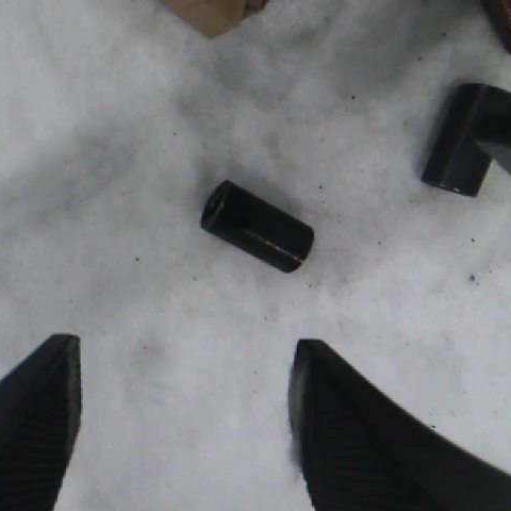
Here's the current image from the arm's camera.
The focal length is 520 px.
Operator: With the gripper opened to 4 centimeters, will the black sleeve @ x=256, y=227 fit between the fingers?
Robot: yes
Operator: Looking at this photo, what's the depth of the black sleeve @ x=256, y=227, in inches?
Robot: 6.3 inches
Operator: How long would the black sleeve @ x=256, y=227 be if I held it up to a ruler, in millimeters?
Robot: 35 millimeters
